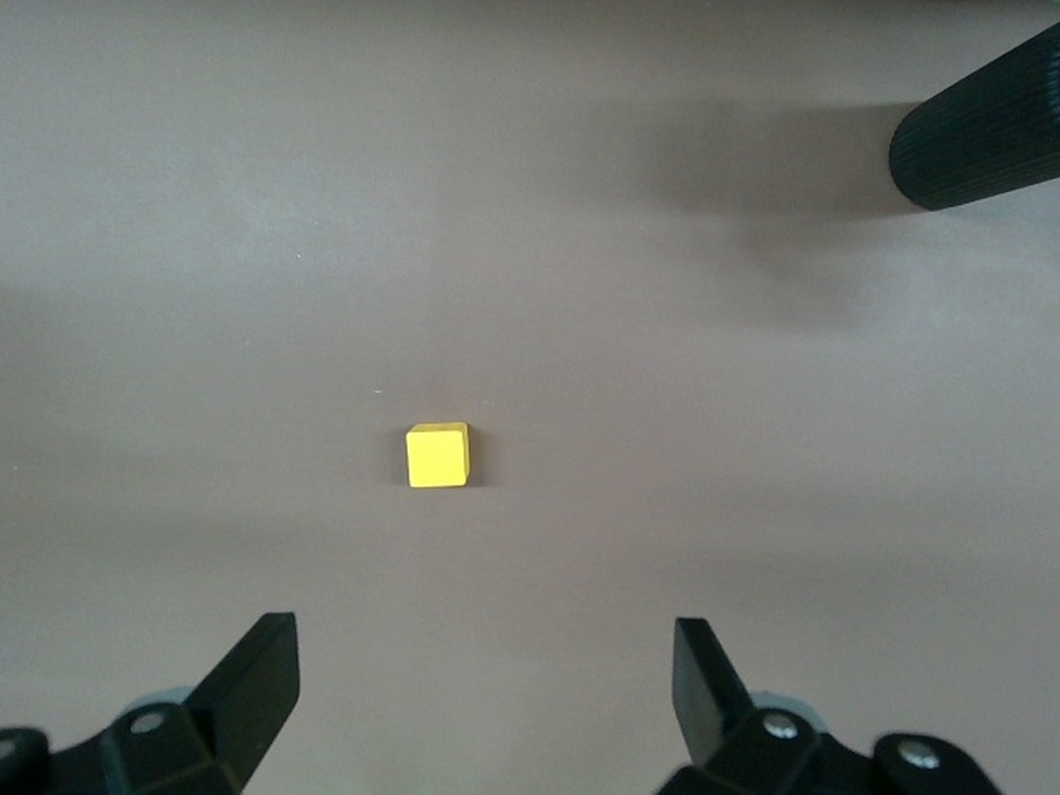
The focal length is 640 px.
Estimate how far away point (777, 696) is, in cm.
63.4
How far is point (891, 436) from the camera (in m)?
0.600
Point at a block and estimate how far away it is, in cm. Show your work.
Location: (439, 456)
Edge pixels: (438, 423), (438, 487)
Size in pixels = 487 − 423 = 64 px
True size ≈ 5.7 cm
Depth = focal length × true size ÷ size in pixels = 640 × 5.7 ÷ 64 = 57.0 cm
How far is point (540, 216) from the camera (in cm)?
58.4
